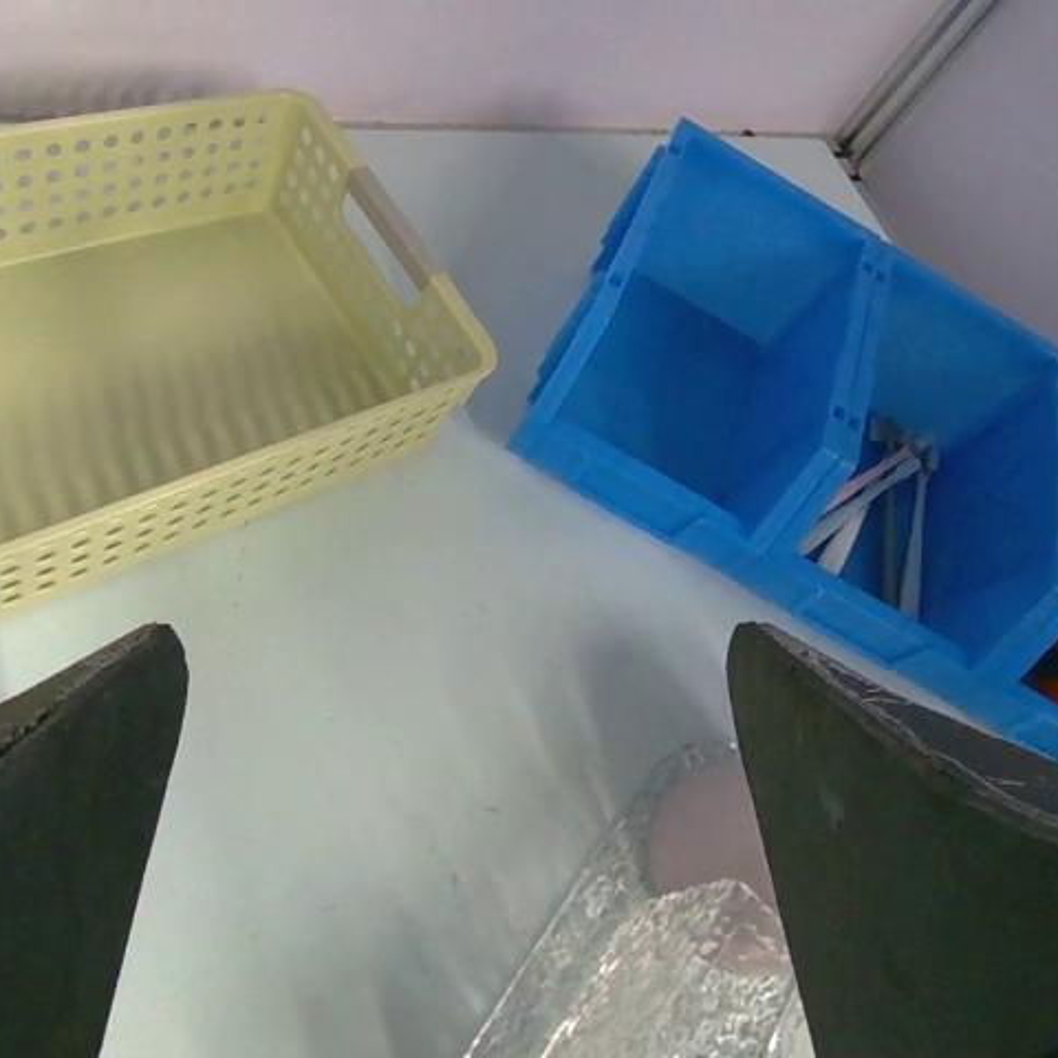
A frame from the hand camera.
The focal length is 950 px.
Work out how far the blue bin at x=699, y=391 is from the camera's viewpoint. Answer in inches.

Depth: 25.5 inches.

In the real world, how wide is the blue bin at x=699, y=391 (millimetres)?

Close to 166 millimetres.

